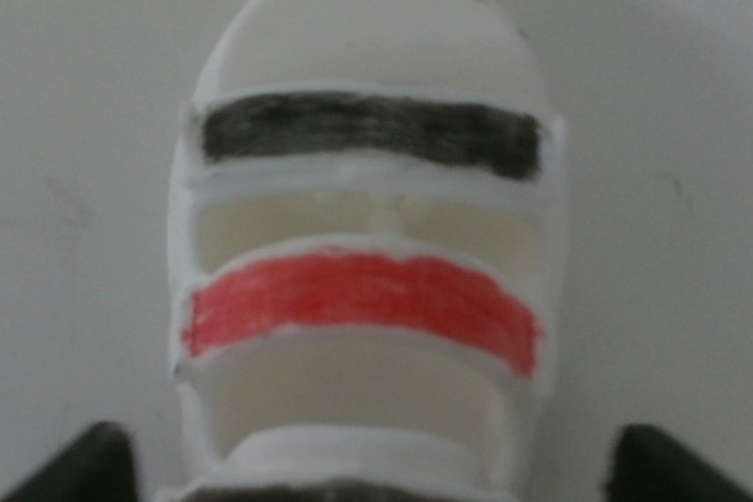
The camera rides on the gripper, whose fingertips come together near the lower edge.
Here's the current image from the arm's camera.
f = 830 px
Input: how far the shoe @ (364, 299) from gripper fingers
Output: 37 mm
